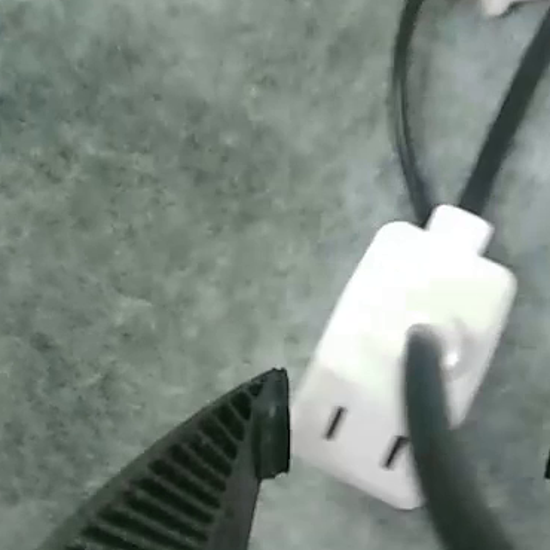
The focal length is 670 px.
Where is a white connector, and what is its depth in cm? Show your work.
Position in the image: (431, 278)
Opposite edges: (344, 480), (470, 214)
Size in the image = √((470 − 344)² + (480 − 214)²) = 294 px
Real size ≈ 5.6 cm
Depth = focal length × real size ÷ size in the image = 670 × 5.6 ÷ 294 = 12.8 cm
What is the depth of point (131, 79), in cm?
14.7
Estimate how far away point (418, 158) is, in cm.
14.4
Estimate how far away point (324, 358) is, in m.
0.125
